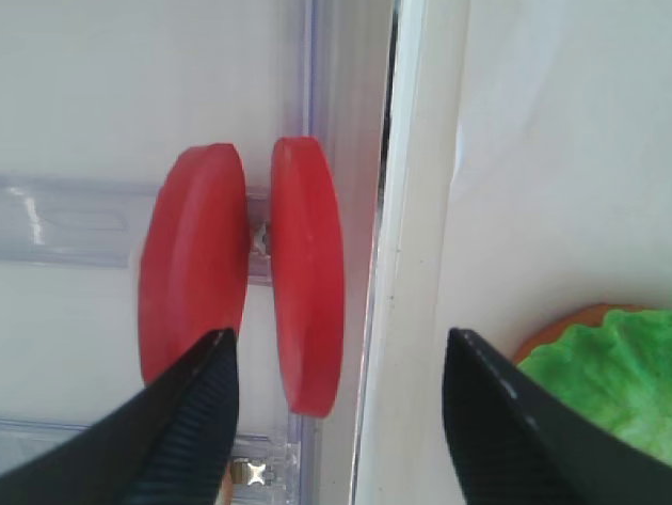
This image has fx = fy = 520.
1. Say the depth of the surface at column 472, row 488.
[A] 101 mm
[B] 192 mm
A
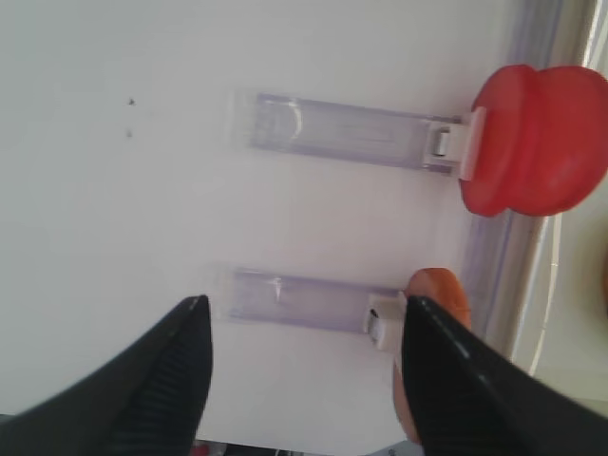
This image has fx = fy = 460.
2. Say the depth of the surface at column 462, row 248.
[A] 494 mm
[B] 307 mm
B
